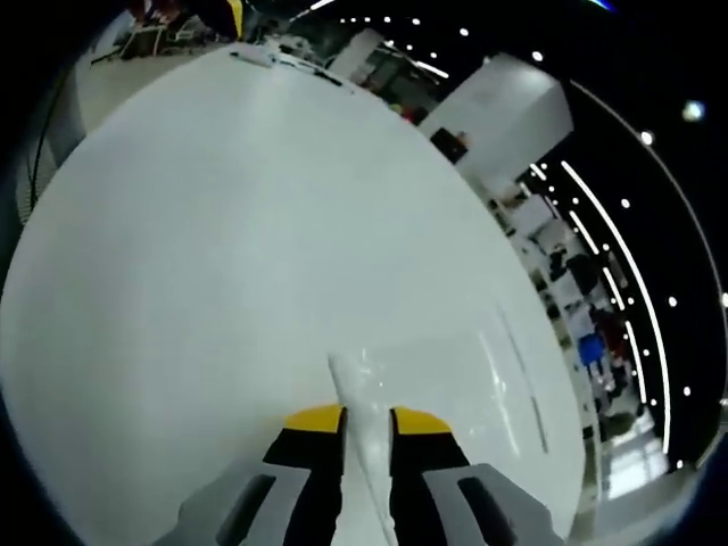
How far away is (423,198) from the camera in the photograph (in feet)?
1.384

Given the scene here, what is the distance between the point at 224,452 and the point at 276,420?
3.3 cm

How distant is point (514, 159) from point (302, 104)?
105.33 inches

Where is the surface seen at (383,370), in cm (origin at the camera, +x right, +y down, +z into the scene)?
(1.3, 5.5, 15.9)

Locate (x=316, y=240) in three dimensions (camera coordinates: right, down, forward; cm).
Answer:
(-3.9, -4.0, 19.0)

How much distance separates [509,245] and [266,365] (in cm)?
95.5

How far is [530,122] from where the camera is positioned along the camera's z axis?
5.309ft

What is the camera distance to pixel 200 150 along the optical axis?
0.165m

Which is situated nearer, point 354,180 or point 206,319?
point 206,319

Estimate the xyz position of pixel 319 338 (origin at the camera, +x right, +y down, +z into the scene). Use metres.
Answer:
(-0.028, 0.030, 0.144)

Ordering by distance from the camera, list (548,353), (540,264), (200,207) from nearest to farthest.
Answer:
(200,207)
(548,353)
(540,264)

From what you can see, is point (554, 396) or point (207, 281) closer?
point (207, 281)

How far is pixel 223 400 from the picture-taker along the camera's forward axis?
9.2 cm

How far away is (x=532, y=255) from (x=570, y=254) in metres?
0.725

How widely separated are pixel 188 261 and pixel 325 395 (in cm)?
11.4

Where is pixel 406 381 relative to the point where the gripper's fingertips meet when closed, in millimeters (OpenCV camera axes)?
(19, 11, 37)

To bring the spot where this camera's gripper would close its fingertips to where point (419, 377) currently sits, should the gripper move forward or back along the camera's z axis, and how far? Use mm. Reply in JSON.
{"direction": "forward", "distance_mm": 46}

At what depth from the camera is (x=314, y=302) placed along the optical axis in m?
0.156

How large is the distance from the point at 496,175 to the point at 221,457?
2776 millimetres

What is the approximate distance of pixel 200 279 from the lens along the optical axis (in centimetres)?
11.6

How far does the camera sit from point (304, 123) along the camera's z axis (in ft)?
1.093

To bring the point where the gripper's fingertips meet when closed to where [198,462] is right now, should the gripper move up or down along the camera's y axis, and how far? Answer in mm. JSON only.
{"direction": "down", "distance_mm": 22}

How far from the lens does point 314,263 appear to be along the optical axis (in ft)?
0.576

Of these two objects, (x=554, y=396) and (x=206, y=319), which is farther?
(x=554, y=396)

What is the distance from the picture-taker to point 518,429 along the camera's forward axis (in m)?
0.216

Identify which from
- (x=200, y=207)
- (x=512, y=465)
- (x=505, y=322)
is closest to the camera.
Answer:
(x=200, y=207)

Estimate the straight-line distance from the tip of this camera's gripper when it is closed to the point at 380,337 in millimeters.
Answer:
51
